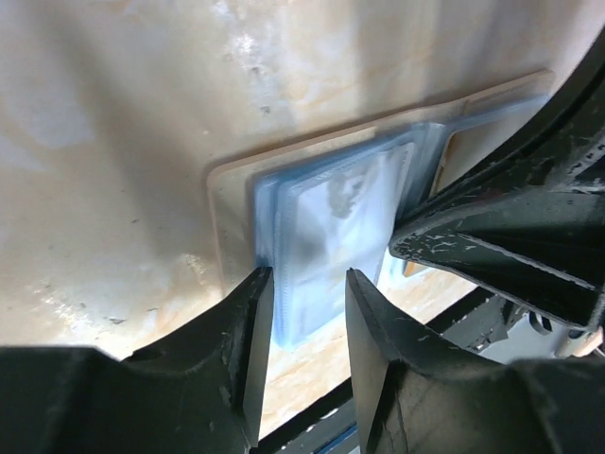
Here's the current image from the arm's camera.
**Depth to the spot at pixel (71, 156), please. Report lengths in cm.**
around 9.4 centimeters

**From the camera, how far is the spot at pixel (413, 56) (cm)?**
around 13.1 centimeters

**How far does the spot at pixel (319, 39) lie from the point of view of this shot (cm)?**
around 10.9 centimeters

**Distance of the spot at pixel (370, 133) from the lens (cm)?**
around 14.1 centimeters

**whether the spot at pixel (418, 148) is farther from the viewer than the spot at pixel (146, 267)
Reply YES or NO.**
YES

